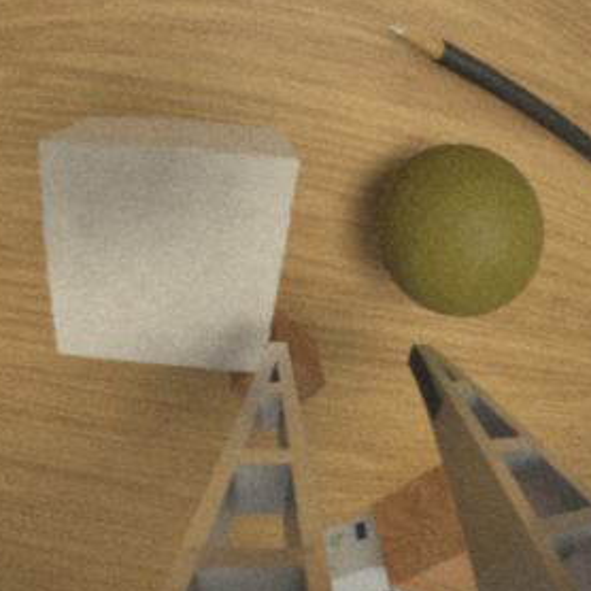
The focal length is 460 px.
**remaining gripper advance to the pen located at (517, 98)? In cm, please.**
6.1

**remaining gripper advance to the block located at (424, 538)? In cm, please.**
3.0

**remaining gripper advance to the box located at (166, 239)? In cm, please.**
2.5

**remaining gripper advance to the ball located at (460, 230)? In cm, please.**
1.8

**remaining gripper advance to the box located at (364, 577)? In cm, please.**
3.1

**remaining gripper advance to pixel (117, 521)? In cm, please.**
7.1

